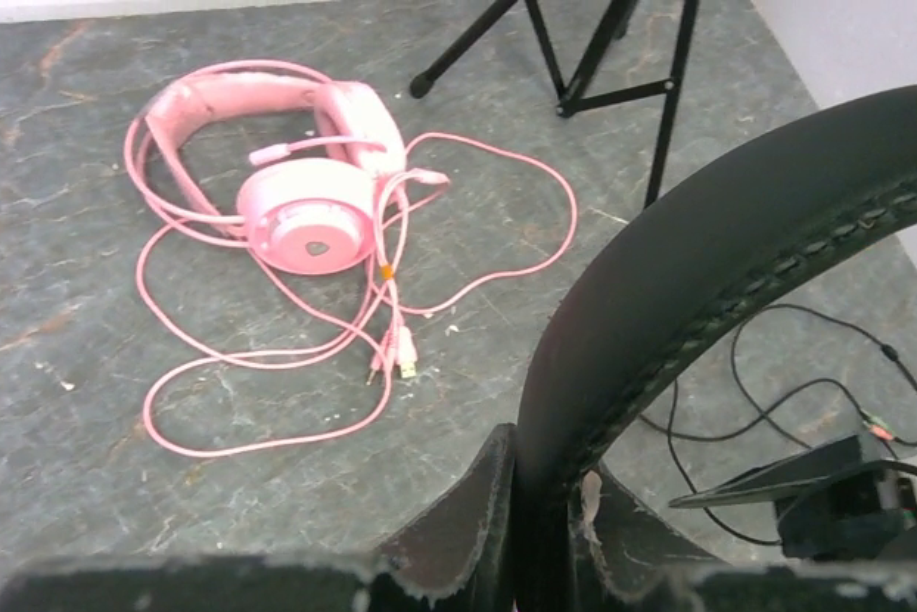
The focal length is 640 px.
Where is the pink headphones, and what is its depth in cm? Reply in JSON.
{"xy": [314, 199], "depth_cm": 45.6}
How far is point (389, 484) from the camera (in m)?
0.498
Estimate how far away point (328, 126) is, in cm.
50.6
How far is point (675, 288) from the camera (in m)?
0.085
